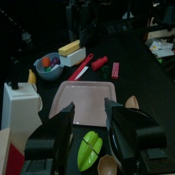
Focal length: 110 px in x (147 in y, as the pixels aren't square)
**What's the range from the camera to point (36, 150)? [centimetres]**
6.9 cm.

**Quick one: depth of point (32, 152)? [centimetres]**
6.8 cm.

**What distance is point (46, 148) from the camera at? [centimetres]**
6.9 cm.

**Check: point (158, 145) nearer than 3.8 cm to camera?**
No.

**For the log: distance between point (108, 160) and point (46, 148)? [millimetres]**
242 mm.

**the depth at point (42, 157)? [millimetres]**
69 mm.

